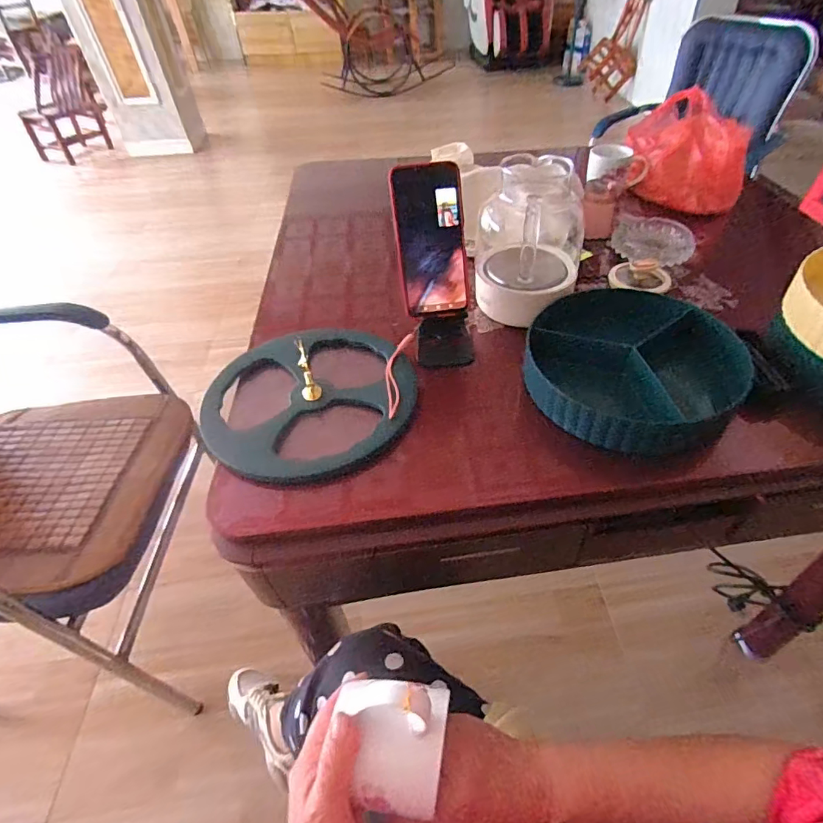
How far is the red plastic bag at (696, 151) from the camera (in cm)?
94.2
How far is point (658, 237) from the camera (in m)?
0.792
